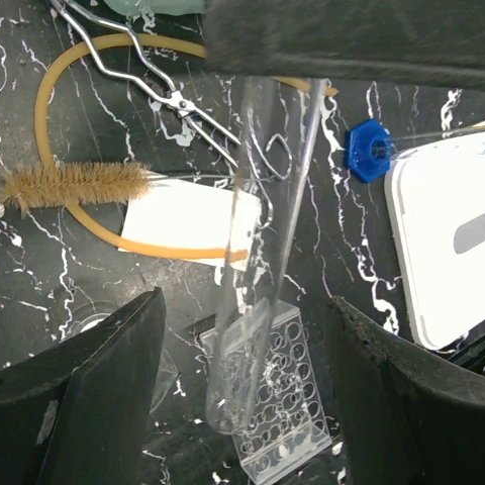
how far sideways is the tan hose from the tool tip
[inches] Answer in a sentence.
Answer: The side-to-side move that centers the gripper on the tan hose is 3.3 in to the left.
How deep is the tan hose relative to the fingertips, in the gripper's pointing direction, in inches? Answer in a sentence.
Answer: The gripper's remaining advance to be level with the tan hose is 8.2 in.
